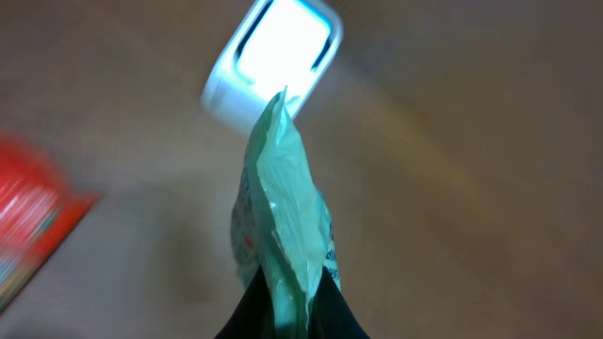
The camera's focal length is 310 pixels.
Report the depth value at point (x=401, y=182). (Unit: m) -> The range from the camera to point (x=401, y=182) is 0.411 m.
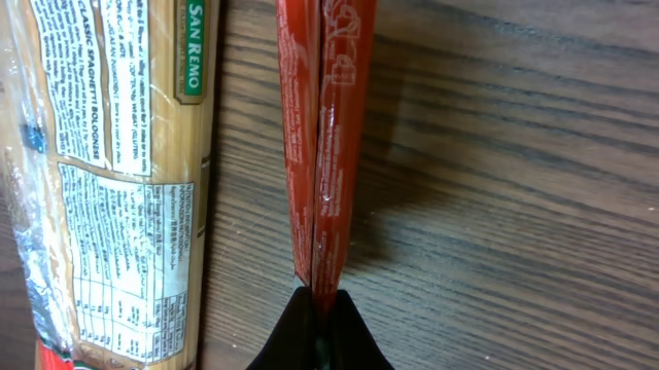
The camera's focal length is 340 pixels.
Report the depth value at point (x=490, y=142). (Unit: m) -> The range from the camera to point (x=490, y=142) is 0.100 m.
